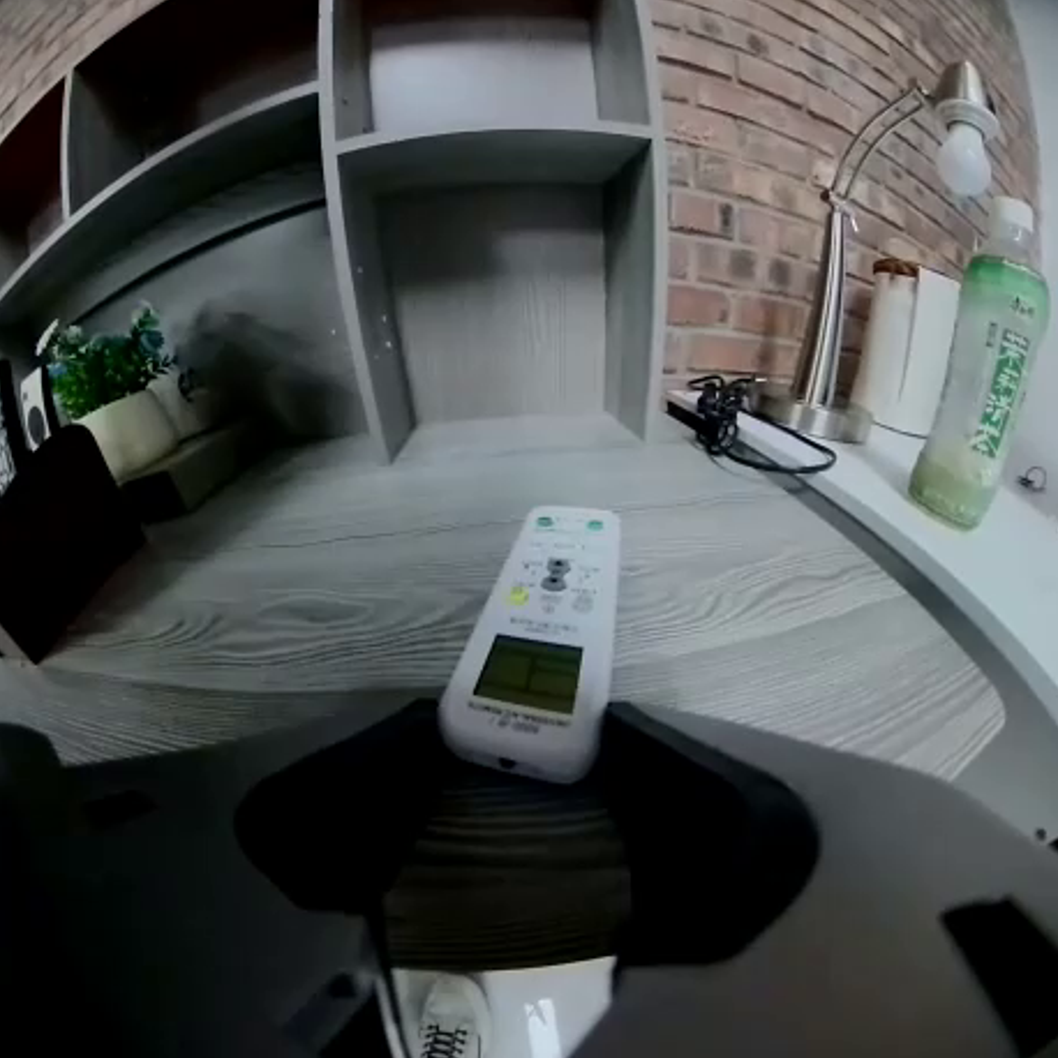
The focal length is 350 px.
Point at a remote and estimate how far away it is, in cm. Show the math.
Location: (544, 622)
Edge pixels: (477, 624), (612, 654)
Span in pixels = sqrt((612 - 477)^2 + (654 - 624)^2) = 138 px
True span: about 5.2 cm
Depth = focal length * true span / span in pixels = 350 * 5.2 / 138 = 13.2 cm
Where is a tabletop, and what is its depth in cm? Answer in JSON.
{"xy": [768, 599], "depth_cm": 14.9}
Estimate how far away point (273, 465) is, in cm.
35.7
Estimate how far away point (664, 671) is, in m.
0.125
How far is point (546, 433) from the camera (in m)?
0.363
